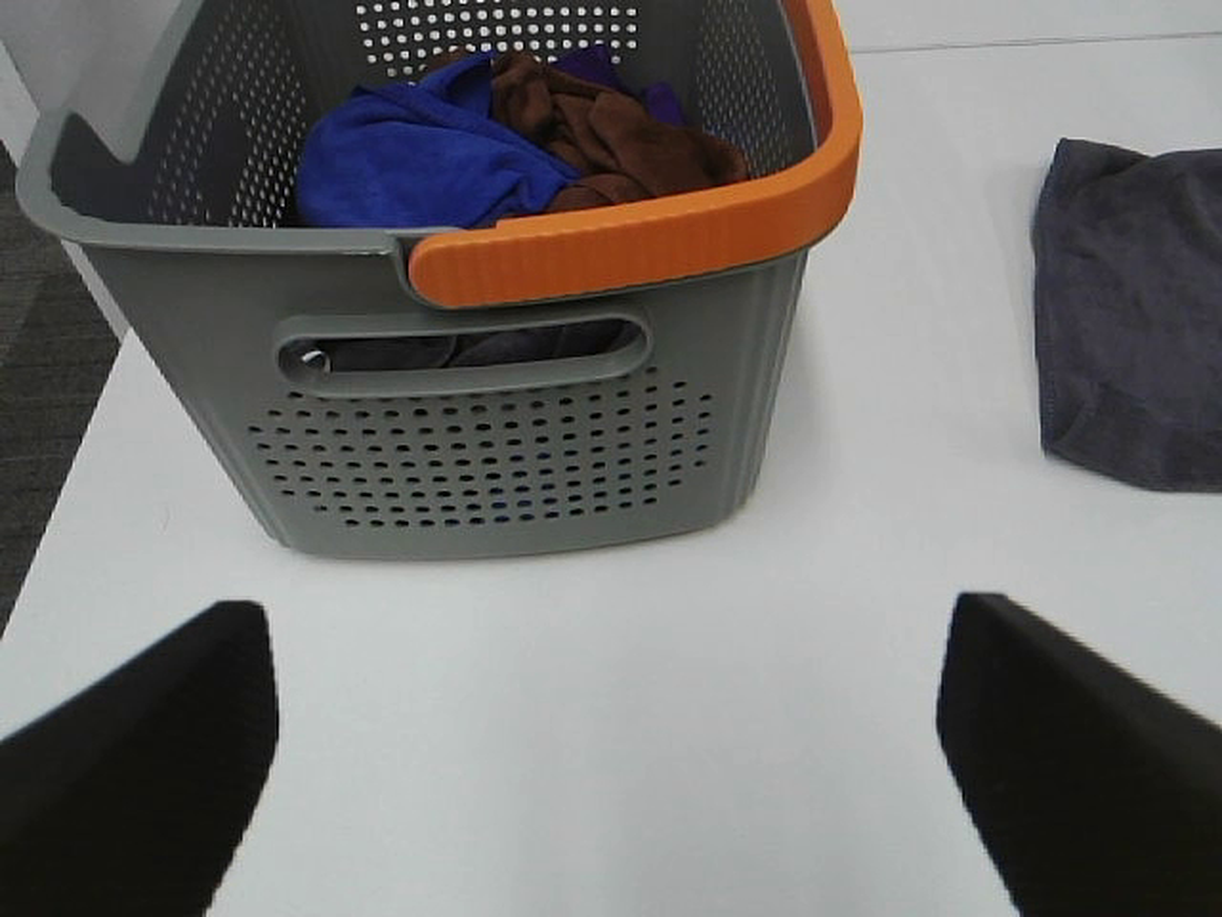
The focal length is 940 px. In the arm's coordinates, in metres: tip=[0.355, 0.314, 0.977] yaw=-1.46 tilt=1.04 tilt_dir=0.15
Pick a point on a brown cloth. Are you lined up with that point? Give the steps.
Brown cloth: at (611, 134)
Going straight down, the gripper lands: below the image
Error right in the image ≈ -0.005 m
Error up in the image ≈ 0.356 m
Image right, in the arm's axes = (cos(yaw), sin(yaw)) = (cos(-1.46), sin(-1.46)) = (0.111, -0.994)
Image up, in the arm's axes = (-sin(yaw), cos(yaw)) = (0.994, 0.111)
Move = error right × image right + error up × image up = -0.005 × (0.111, -0.994) + 0.356 × (0.994, 0.111) = (0.353, 0.044) m
Target = tip + move = (0.355, 0.314) + (0.353, 0.044) = (0.708, 0.358) m
Distance to move = √(0.353² + 0.044²) = 0.356 m
Lined up (within 0.02 m)? 0.356 ≥ 0.02, so no
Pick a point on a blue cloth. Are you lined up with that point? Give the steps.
Blue cloth: at (430, 163)
Going straight down, the gripper lands: below the image
Error right in the image ≈ -0.098 m
Error up in the image ≈ 0.351 m
Image right, in the arm's axes = (cos(yaw), sin(yaw)) = (cos(-1.46), sin(-1.46)) = (0.111, -0.994)
Image up, in the arm's axes = (-sin(yaw), cos(yaw)) = (0.994, 0.111)
Move = error right × image right + error up × image up = -0.098 × (0.111, -0.994) + 0.351 × (0.994, 0.111) = (0.338, 0.136) m
Target = tip + move = (0.355, 0.314) + (0.338, 0.136) = (0.693, 0.450) m
Distance to move = √(0.338² + 0.136²) = 0.364 m
Lined up (within 0.02 m)? 0.364 ≥ 0.02, so no
